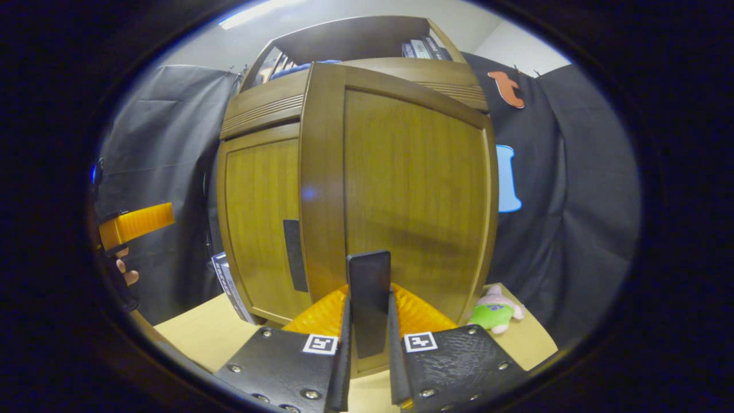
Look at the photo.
In terms of distance from the camera, by what margin does pixel [298, 106] exceed pixel [482, 183]?
(A) 0.016 m
(B) 0.035 m
(C) 0.076 m
(D) 0.008 m
B
Please give distance of pixel [298, 106] from pixel [371, 271].
(A) 0.310 m
(B) 0.148 m
A
I need the actual distance from pixel [482, 183] to pixel [371, 123], not the on-screen one.
(A) 0.082 m
(B) 0.177 m
B
From where this photo was taken, how far away is pixel [315, 229]?
(A) 0.247 m
(B) 0.145 m
(C) 0.422 m
(D) 0.085 m
B
For this photo, is pixel [371, 123] or pixel [448, 327] closer to the camera?
(A) pixel [371, 123]
(B) pixel [448, 327]
B
Camera distance of pixel [371, 271]?
(A) 0.077 m
(B) 0.123 m
B
Depth to pixel [468, 158], please.
(A) 0.204 m
(B) 0.093 m
A
